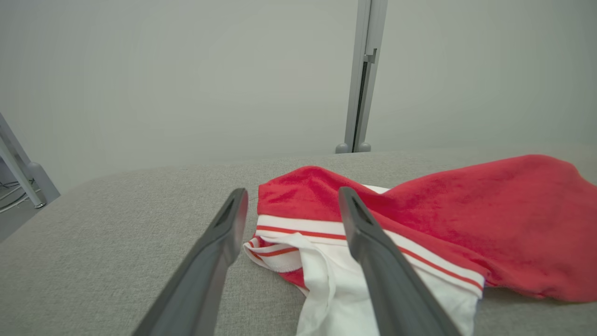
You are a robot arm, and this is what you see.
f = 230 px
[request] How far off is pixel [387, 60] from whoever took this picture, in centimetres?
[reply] 60.6 centimetres.
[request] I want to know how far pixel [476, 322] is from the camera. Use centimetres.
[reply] 15.2 centimetres.
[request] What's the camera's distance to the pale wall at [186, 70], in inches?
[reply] 22.9 inches.
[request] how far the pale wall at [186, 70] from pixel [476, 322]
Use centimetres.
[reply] 70.4 centimetres.
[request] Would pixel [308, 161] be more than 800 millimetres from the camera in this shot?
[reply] No.
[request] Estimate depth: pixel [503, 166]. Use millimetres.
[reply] 189 millimetres.
